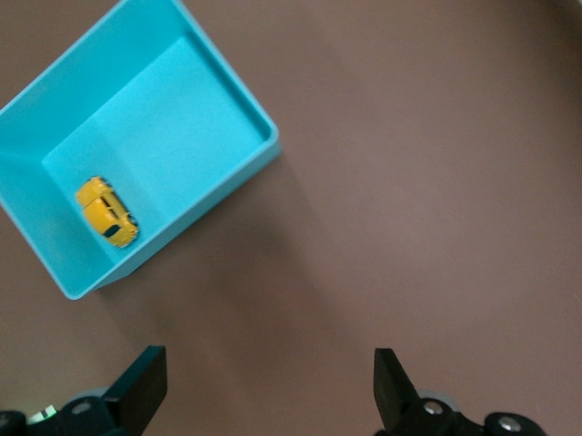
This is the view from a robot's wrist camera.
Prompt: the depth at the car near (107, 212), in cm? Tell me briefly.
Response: The camera is 48.0 cm from the car near (107, 212).

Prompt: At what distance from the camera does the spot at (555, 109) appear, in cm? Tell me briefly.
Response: Estimated at 44.6 cm.

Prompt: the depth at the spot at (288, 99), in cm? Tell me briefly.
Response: Approximately 48.7 cm.

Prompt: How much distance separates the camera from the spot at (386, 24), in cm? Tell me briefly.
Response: That's 46.8 cm.

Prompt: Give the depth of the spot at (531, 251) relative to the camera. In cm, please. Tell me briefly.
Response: I'd estimate 45.4 cm.

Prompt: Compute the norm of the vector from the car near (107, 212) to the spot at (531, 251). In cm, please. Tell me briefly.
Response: They're about 56.7 cm apart.

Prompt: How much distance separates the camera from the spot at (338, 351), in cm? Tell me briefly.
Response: It's 48.7 cm away.

